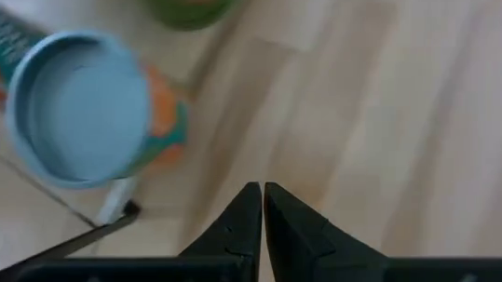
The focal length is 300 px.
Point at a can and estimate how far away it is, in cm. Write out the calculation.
Position in the image: (96, 111)
Edge pixels: (69, 32), (115, 177)
Apparent size = √((115 − 69)² + (177 − 32)²) = 152 px
Actual size ≈ 6.9 cm
Distance from the camera = focal length × actual size / apparent size = 300 × 6.9 / 152 = 13.6 cm
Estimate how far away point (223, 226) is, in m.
0.071
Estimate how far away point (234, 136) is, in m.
0.229
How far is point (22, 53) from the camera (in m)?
0.176
